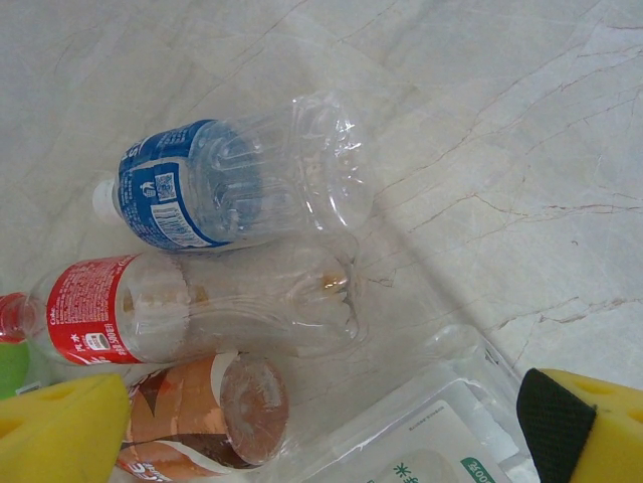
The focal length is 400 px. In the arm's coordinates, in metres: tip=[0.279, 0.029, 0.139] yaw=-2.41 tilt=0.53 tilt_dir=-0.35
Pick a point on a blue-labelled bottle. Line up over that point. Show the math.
Blue-labelled bottle: at (231, 181)
Where the gripper would land: (384, 307)
Error right in the picture ≈ -0.057 m
Error up in the picture ≈ 0.062 m
Picture right, in the arm's axes = (cos(yaw), sin(yaw)) = (cos(-2.41), sin(-2.41)) = (-0.744, -0.668)
Picture up, in the arm's axes = (-sin(yaw), cos(yaw)) = (0.668, -0.744)
Move = error right × picture right + error up × picture up = -0.057 × (-0.744, -0.668) + 0.062 × (0.668, -0.744) = (0.084, -0.008) m
Goal = tip + move = (0.279, 0.029) + (0.084, -0.008) = (0.363, 0.021) m
Distance to move = √(0.084² + (-0.008)²) = 0.084 m
Lined up already (within 0.02 m)? 0.084 ≥ 0.02, so no
